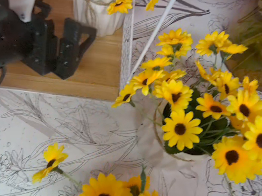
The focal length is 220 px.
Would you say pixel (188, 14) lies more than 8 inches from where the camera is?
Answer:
Yes.
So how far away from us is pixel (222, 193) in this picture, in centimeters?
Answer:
Pixel (222, 193) lies at roughly 35 centimeters from the camera.
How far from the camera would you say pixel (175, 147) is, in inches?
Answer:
Measured from the camera, pixel (175, 147) is 10 inches away.
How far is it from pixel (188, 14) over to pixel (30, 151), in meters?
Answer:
Straight-line distance, pixel (188, 14) to pixel (30, 151): 0.38 meters.
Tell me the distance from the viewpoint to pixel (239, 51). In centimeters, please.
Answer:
Pixel (239, 51) is at a depth of 28 centimeters.
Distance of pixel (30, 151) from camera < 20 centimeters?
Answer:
No.
